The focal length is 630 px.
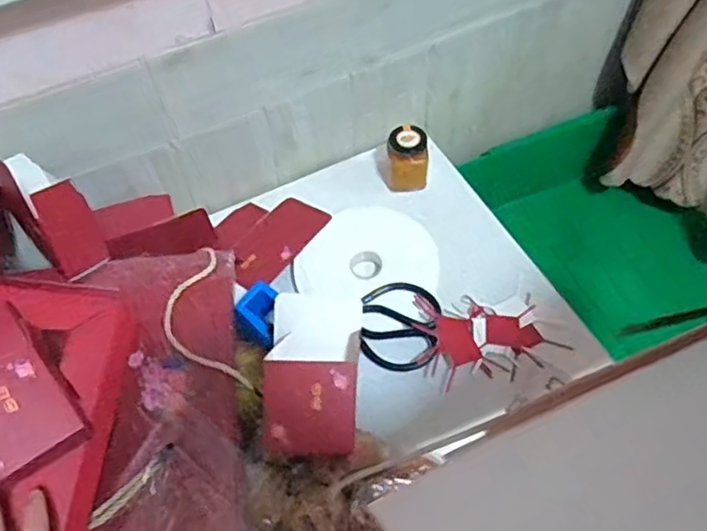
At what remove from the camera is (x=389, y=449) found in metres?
0.64

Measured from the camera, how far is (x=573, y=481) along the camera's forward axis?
58.0 centimetres

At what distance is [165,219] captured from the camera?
72.7 cm

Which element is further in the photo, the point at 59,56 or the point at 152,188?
the point at 152,188

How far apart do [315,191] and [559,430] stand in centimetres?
44.1

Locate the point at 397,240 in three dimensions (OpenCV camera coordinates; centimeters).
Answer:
(5.3, -3.1, 77.2)

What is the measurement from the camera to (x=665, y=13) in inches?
34.84

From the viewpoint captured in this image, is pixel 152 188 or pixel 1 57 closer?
pixel 1 57

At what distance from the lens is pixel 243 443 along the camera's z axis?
0.59 metres

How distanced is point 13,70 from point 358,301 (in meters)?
0.43

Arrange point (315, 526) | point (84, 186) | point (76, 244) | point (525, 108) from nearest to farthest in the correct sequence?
point (315, 526), point (76, 244), point (84, 186), point (525, 108)

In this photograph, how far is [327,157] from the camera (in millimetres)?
857

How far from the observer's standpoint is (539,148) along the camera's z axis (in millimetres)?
1070

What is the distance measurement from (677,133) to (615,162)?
0.359ft

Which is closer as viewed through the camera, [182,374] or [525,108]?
[182,374]

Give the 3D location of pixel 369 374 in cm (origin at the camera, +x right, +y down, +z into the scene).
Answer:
(1.8, 12.2, 70.6)

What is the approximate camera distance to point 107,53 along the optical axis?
616 millimetres

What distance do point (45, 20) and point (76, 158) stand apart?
0.17 metres

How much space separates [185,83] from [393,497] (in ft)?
1.56

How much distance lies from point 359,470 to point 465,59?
565 millimetres

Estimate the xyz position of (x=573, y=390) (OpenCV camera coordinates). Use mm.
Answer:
(203, 116, 583)

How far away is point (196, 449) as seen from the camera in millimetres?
582

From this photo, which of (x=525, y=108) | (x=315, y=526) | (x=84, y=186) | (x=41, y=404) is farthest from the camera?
(x=525, y=108)
